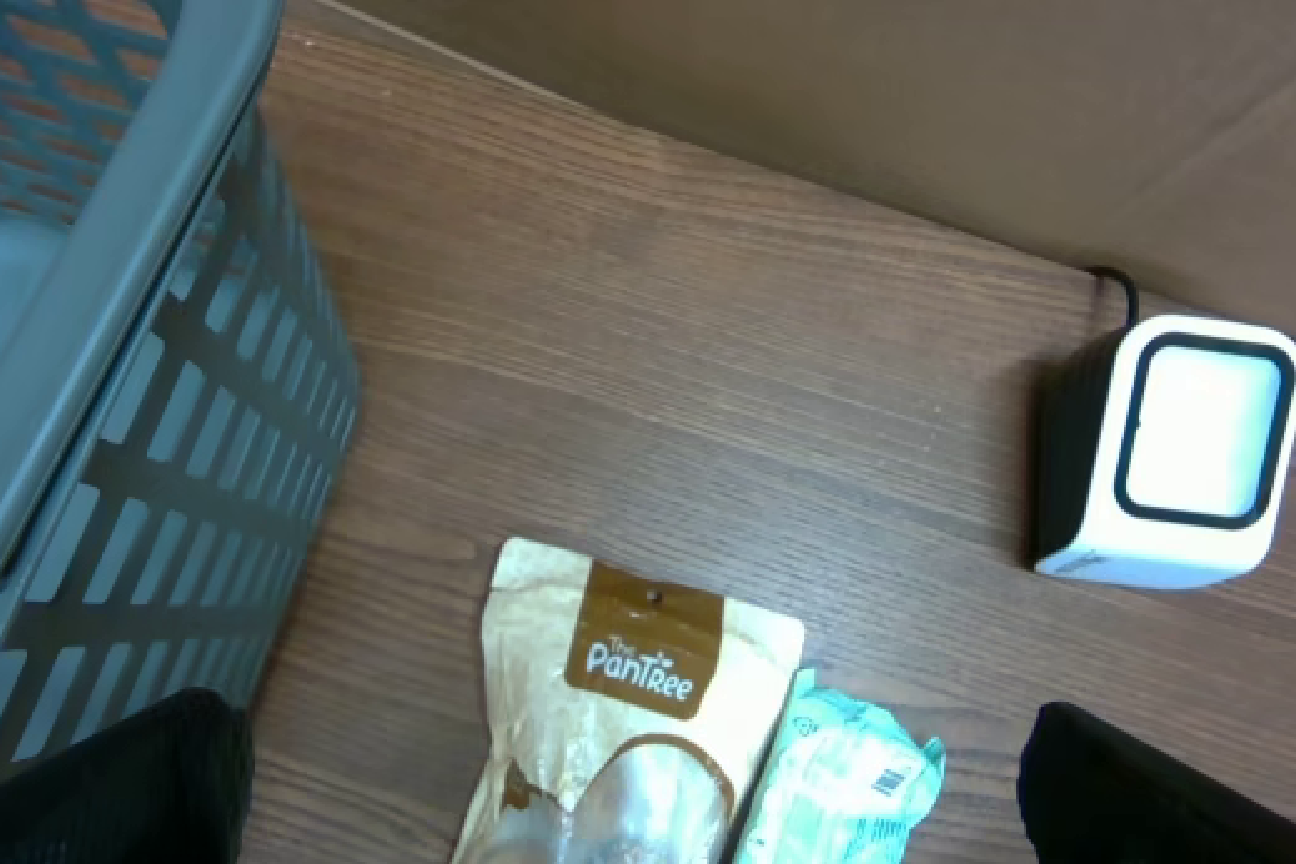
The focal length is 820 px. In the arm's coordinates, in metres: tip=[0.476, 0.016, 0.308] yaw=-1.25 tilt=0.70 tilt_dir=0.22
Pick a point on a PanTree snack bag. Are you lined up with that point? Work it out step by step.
PanTree snack bag: at (640, 665)
Going straight down, the gripper lands at: (571, 675)
Offset right in the picture ≈ 0.031 m
Offset up in the picture ≈ 0.004 m
Picture right, in the arm's axes = (cos(yaw), sin(yaw)) = (cos(-1.25), sin(-1.25)) = (0.315, -0.949)
Picture up, in the arm's axes = (-sin(yaw), cos(yaw)) = (0.949, 0.315)
Move = offset right × picture right + offset up × picture up = 0.031 × (0.315, -0.949) + 0.004 × (0.949, 0.315) = (0.014, -0.028) m
Goal = tip + move = (0.476, 0.016) + (0.014, -0.028) = (0.490, -0.012) m
Length of the move = √(0.014² + (-0.028)²) = 0.031 m
Lined up (within 0.02 m)? 0.031 ≥ 0.02, so no
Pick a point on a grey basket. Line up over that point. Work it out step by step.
Grey basket: at (96, 378)
Going straight down, the gripper lands at: (571, 675)
Offset right in the picture ≈ -0.094 m
Offset up in the picture ≈ 0.057 m
Picture right, in the arm's axes = (cos(yaw), sin(yaw)) = (cos(-1.25), sin(-1.25)) = (0.315, -0.949)
Picture up, in the arm's axes = (-sin(yaw), cos(yaw)) = (0.949, 0.315)
Move = offset right × picture right + offset up × picture up = -0.094 × (0.315, -0.949) + 0.057 × (0.949, 0.315) = (0.024, 0.107) m
Goal = tip + move = (0.476, 0.016) + (0.024, 0.107) = (0.500, 0.123) m
Length of the move = √(0.024² + 0.107²) = 0.110 m
Lined up before the move (within 0.02 m)? 0.110 ≥ 0.02, so no
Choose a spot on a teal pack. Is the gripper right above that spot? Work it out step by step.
Teal pack: at (852, 782)
Going straight down, the gripper lands at: (571, 675)
Offset right in the picture ≈ 0.131 m
Offset up in the picture ≈ -0.048 m
Picture right, in the arm's axes = (cos(yaw), sin(yaw)) = (cos(-1.25), sin(-1.25)) = (0.315, -0.949)
Picture up, in the arm's axes = (-sin(yaw), cos(yaw)) = (0.949, 0.315)
Move = offset right × picture right + offset up × picture up = 0.131 × (0.315, -0.949) + (-0.048) × (0.949, 0.315) = (-0.004, -0.139) m
Goal = tip + move = (0.476, 0.016) + (-0.004, -0.139) = (0.472, -0.123) m
Length of the move = √((-0.004)² + (-0.139)²) = 0.139 m
Lined up (within 0.02 m)? 0.139 ≥ 0.02, so no
